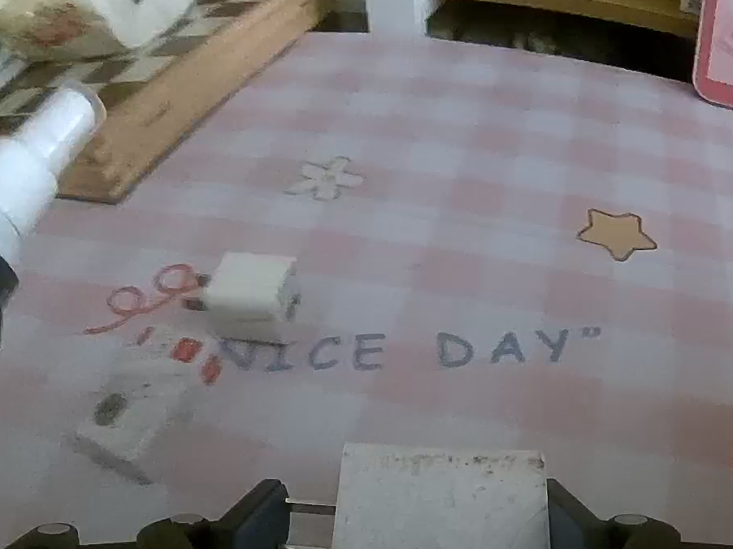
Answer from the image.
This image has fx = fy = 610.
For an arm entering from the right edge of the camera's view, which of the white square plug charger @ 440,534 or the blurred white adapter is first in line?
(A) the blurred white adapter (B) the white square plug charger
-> B
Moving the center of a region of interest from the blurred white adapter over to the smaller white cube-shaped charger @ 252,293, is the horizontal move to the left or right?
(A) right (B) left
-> A
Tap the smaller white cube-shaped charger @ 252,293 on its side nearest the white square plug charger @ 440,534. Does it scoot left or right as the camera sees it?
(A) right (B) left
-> B
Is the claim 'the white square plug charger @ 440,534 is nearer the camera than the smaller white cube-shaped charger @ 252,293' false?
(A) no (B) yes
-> A
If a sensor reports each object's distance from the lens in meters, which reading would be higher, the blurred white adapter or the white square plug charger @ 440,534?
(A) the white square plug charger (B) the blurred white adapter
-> B
